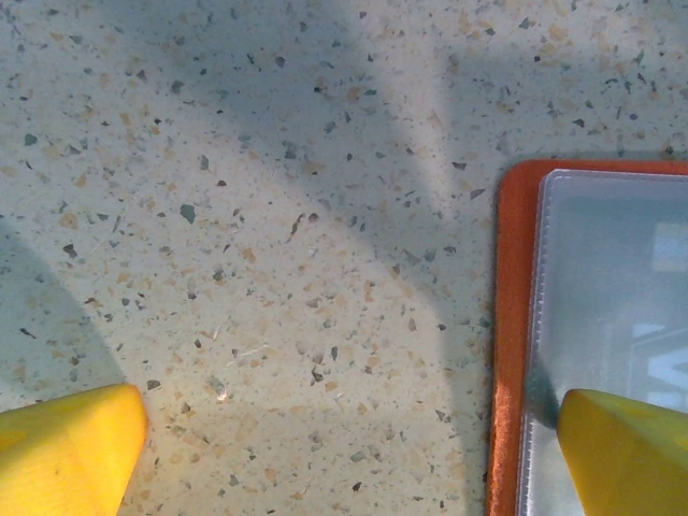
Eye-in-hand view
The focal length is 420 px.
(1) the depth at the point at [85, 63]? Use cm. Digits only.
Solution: 9.4
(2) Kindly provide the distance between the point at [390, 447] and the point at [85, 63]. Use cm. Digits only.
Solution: 11.3
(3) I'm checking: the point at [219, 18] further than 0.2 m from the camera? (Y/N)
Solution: N
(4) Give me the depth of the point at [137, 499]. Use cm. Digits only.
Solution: 9.5
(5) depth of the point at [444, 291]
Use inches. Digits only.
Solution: 3.9
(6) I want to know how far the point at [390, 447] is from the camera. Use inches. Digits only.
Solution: 3.8
